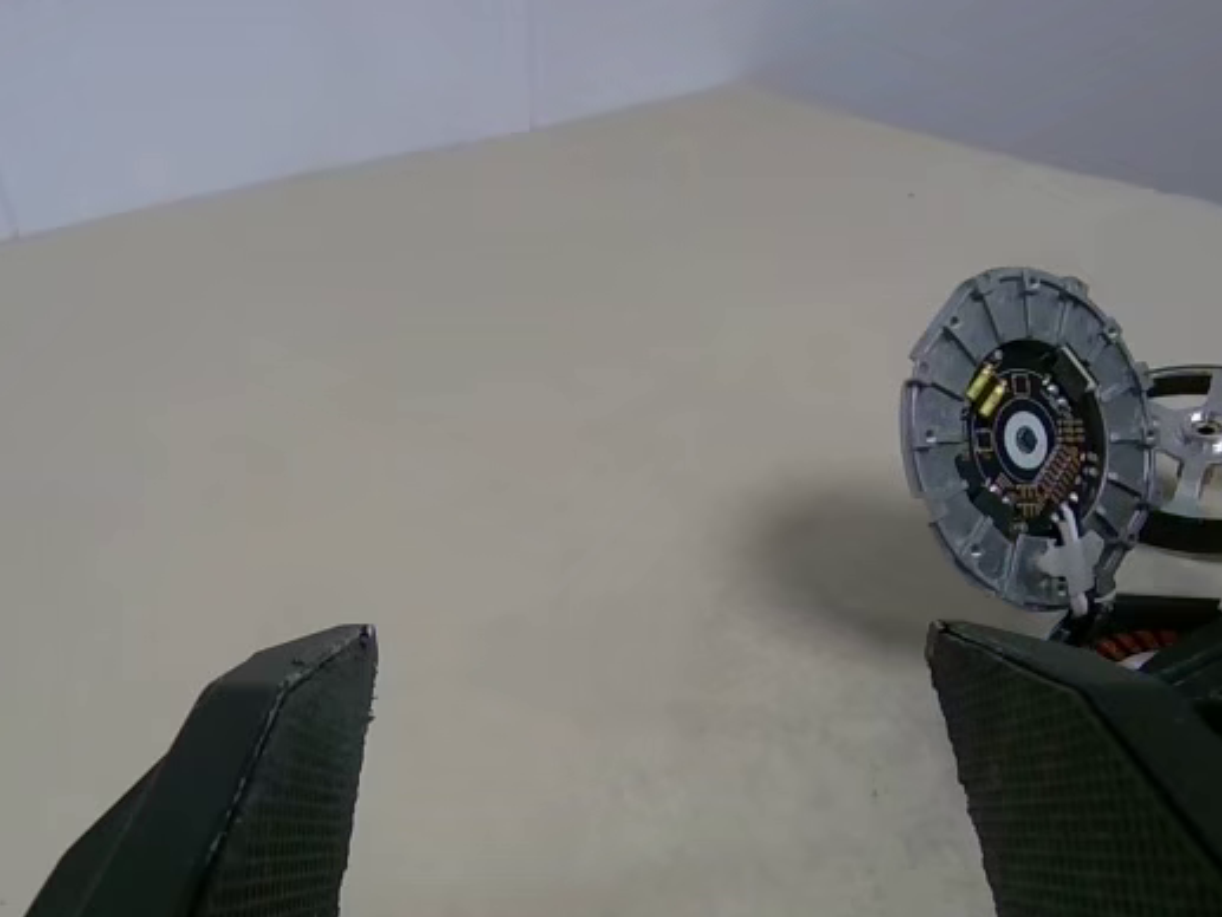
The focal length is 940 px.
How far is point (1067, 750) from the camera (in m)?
0.076
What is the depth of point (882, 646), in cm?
26.0
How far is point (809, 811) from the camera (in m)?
0.222
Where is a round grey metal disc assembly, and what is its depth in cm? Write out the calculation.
Location: (1029, 438)
Opposite edges: (1020, 605), (1037, 270)
Size in pixels = sqrt((1037 - 1020)^2 + (605 - 270)^2) = 335 px
Physical size: about 8.2 cm
Distance from the camera = focal length * physical size / size in pixels = 940 * 8.2 / 335 = 23.0 cm
